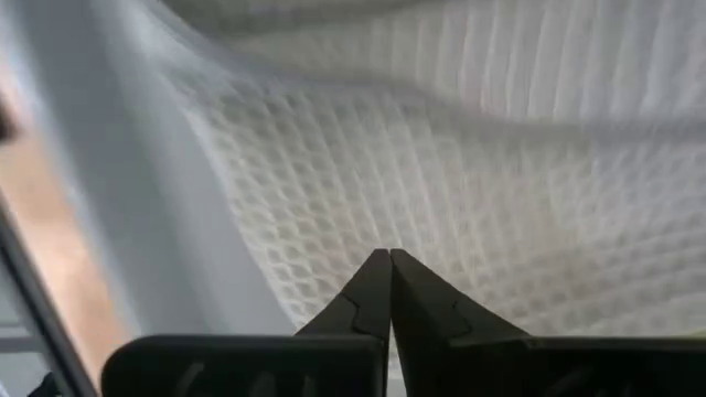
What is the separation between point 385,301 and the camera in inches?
2.78

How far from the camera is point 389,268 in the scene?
3.51 inches

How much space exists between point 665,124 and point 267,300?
0.524 feet

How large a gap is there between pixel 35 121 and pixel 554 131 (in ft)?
0.651

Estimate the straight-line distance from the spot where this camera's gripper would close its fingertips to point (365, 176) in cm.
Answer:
3.6

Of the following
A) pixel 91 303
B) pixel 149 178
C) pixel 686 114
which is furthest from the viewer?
pixel 91 303

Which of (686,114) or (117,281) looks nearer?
(686,114)

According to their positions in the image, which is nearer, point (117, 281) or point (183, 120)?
point (183, 120)

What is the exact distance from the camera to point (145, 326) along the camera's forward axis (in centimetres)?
16.4

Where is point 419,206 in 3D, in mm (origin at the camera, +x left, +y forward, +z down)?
(-25, 134, 2)

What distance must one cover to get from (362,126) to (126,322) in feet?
0.498

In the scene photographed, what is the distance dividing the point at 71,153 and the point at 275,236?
0.289 feet

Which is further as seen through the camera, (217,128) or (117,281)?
(117,281)

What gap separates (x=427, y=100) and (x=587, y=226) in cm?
7.8

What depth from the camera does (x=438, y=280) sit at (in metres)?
0.082

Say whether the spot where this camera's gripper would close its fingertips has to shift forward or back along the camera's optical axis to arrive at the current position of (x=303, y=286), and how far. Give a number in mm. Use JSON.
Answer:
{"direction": "forward", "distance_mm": 36}

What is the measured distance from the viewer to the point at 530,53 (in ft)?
0.376

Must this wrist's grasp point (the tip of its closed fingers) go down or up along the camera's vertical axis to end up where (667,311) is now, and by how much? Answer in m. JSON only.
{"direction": "down", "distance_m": 0.024}

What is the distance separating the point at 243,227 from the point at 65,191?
0.267 ft

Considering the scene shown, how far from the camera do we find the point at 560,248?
13.7 centimetres

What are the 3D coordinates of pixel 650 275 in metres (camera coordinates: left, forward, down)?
(-0.112, 0.134, 0.028)

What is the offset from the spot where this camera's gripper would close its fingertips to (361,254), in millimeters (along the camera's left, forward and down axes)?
(8, 32, 3)

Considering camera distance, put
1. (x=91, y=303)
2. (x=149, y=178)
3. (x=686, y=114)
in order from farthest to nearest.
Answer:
1. (x=91, y=303)
2. (x=149, y=178)
3. (x=686, y=114)

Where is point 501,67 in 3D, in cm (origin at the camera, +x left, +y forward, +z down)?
(-4.8, 11.7, -4.4)

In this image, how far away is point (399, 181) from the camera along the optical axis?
0.131 meters

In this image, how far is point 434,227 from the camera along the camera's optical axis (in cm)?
13.7

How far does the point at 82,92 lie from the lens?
0.430 ft
